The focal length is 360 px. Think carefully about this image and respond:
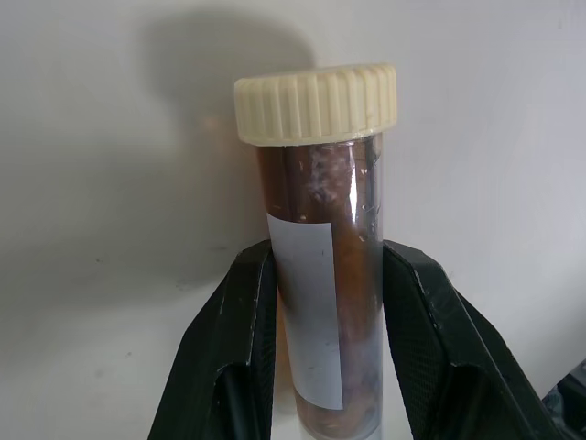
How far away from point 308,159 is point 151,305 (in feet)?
0.21

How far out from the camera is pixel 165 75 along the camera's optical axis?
0.272 feet

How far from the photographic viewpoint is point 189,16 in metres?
0.08

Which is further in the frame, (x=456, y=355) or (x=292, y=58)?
(x=292, y=58)

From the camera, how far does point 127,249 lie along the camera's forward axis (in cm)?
9.5

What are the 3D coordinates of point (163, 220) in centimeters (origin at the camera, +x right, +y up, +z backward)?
(-3.4, 0.0, -9.4)

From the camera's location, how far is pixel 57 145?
0.08 meters

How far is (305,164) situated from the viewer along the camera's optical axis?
0.08m

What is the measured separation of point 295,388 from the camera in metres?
0.11

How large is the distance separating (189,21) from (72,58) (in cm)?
2.6

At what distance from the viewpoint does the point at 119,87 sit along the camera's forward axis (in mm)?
80

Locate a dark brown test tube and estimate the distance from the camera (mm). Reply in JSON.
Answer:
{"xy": [320, 276], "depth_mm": 84}

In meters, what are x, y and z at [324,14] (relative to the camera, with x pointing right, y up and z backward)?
(0.008, 0.055, -0.095)

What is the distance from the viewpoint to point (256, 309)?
71 mm

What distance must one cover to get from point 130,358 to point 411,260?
0.284 ft

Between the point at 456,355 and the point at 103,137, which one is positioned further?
the point at 103,137
